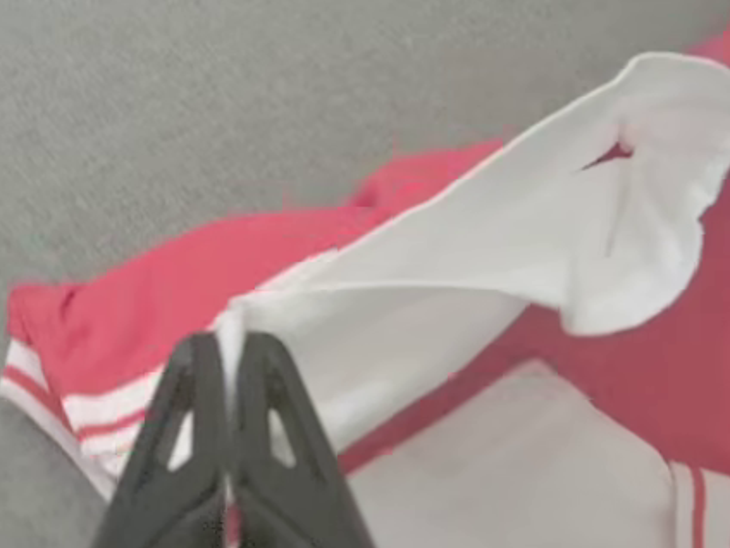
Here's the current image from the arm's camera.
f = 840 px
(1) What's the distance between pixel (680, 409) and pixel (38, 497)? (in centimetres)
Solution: They're about 18.1 centimetres apart.
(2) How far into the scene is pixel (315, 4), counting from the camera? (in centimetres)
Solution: Pixel (315, 4) sits about 34.4 centimetres away.
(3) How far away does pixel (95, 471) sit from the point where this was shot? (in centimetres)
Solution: 19.9 centimetres or so.
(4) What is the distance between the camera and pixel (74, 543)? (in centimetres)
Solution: The camera is 19.3 centimetres from pixel (74, 543).
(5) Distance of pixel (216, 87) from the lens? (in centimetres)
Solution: Maybe 30.0 centimetres.
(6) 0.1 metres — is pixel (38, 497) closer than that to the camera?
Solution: No.
